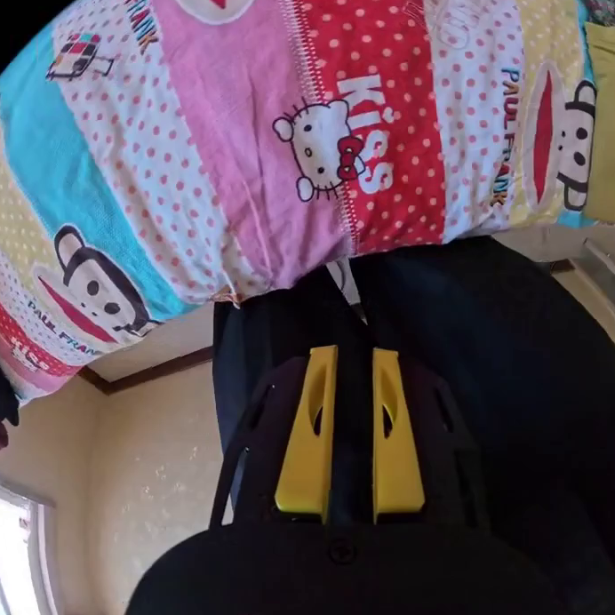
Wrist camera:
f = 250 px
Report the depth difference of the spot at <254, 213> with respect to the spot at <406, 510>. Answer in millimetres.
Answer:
159 millimetres
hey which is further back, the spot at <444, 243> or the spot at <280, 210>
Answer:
The spot at <444, 243>
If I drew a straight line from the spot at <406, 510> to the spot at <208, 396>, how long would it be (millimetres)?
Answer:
1083 millimetres
